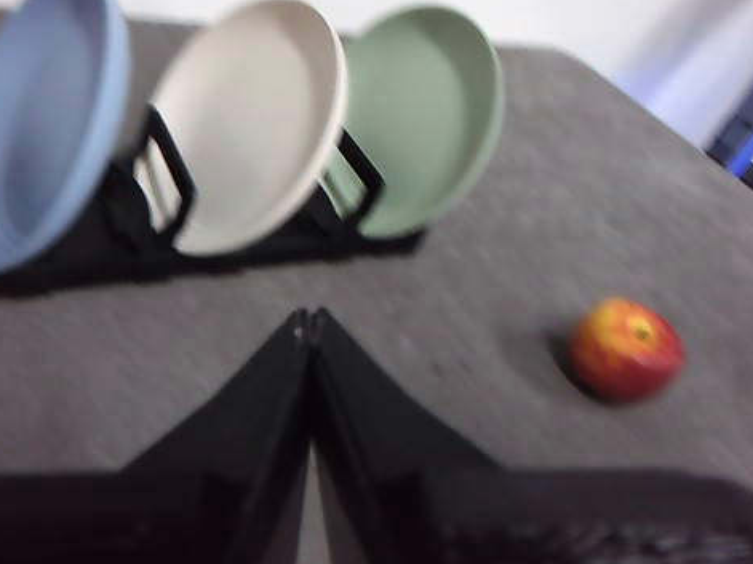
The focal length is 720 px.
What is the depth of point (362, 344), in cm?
52.1
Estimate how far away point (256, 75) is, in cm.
54.4
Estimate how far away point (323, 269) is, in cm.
57.2
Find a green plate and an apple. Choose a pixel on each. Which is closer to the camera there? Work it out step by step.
Green plate: at (422, 69), depth ≈ 60.7 cm
Apple: at (625, 349), depth ≈ 51.6 cm
Depths: 51.6 < 60.7
Closer to the camera: apple
